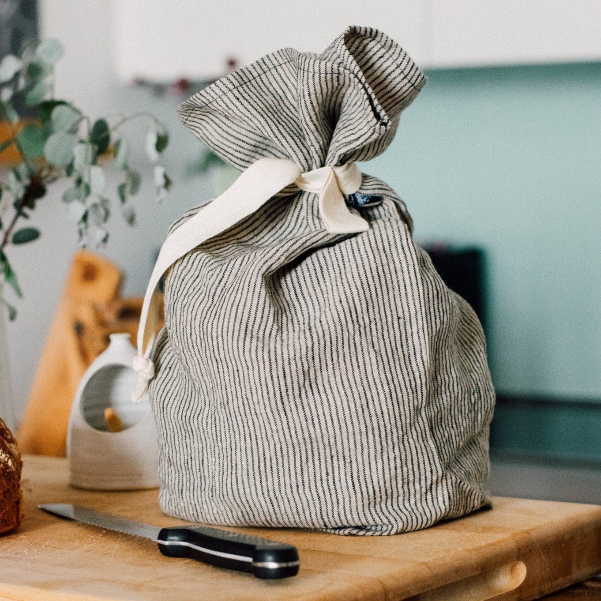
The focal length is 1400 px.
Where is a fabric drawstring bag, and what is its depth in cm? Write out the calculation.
Location: (310, 315)
Edges: (289, 49), (332, 532)
Size in pixels = √((332 − 289)² + (532 − 49)²) = 485 px
Actual size ≈ 37.0 cm
Distance from the camera = focal length × actual size ÷ size in pixels = 1400 × 37.0 ÷ 485 = 106.8 cm
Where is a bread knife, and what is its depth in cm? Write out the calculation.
Location: (198, 542)
Edges: (39, 506), (297, 566)
Size in pixels = √((297 − 39)² + (566 − 506)²) = 265 px
Actual size ≈ 18.4 cm
Distance from the camera = focal length × actual size ÷ size in pixels = 1400 × 18.4 ÷ 265 = 97.2 cm
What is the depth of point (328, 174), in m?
1.095
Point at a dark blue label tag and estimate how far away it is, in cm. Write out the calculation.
Location: (363, 200)
Edges: (346, 200), (381, 199)
Size in pixels = √((381 − 346)² + (200 − 199)²) = 35 px
Actual size ≈ 2.8 cm
Distance from the camera = focal length × actual size ÷ size in pixels = 1400 × 2.8 ÷ 35 = 112.0 cm
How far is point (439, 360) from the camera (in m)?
1.079
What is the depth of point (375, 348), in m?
1.044
